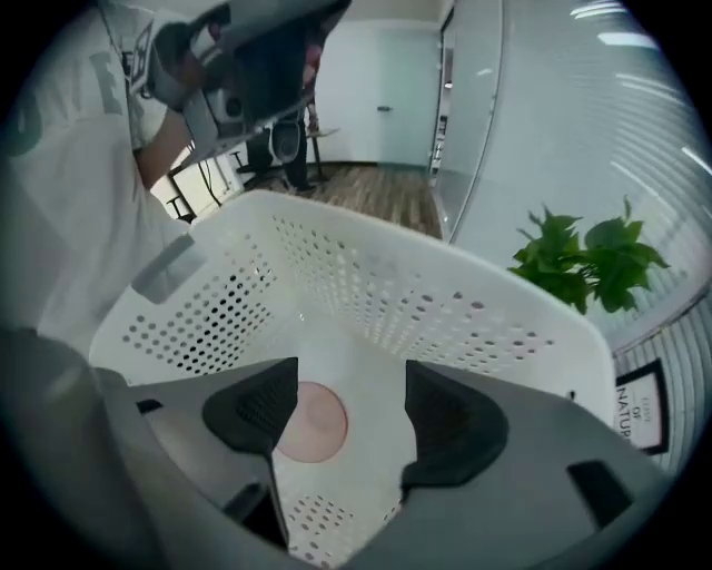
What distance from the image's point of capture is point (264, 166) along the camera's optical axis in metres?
2.411

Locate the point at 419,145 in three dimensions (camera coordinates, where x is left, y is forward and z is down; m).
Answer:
(-1.102, 2.301, -2.331)

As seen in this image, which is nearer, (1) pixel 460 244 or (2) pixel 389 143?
(1) pixel 460 244

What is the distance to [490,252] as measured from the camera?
2.396ft

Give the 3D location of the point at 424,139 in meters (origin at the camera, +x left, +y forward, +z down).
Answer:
(-1.156, 2.203, -2.381)

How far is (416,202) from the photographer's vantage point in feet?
6.435

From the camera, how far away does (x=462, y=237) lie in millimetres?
1096

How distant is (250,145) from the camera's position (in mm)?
2102

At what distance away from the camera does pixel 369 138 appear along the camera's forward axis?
7.998ft

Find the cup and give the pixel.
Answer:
(313,424)

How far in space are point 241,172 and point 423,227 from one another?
3.378 meters

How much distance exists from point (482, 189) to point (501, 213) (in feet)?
0.957

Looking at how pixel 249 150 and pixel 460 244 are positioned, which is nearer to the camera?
pixel 460 244

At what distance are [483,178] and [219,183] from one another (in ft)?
13.482

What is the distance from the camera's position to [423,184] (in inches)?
89.48

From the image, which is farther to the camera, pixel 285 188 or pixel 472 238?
pixel 285 188

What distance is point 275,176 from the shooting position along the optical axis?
9.288ft

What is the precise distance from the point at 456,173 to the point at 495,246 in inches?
37.40
